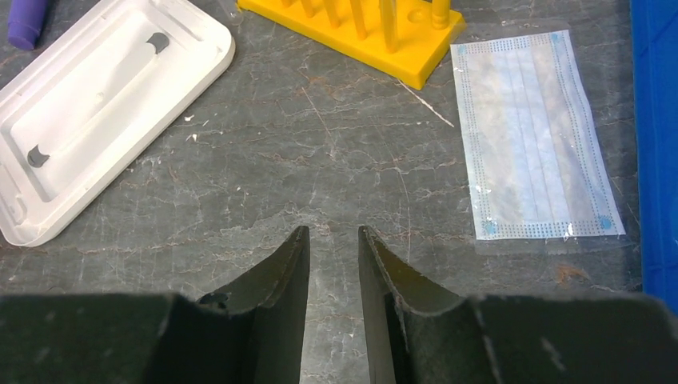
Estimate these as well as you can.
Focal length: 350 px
> If the camera's near clipping plane were pushed steadily outward, which of the pale blue rectangular face mask or the white lid would get clipped first?
the pale blue rectangular face mask
> With one ping from a sonar on the camera, would it pick up the echo off the pale blue rectangular face mask after the one off the white lid?
no
> Is 'go left' good advice for getting the gripper to the white lid, judging by the camera view?
yes
> If a box is put right beside the white lid on its left-hand side in the picture, is it horizontally closer to the pale blue rectangular face mask than the white lid is?
no
> If the image were rotated 180 degrees, which side would the pale blue rectangular face mask be on, right or left?
left
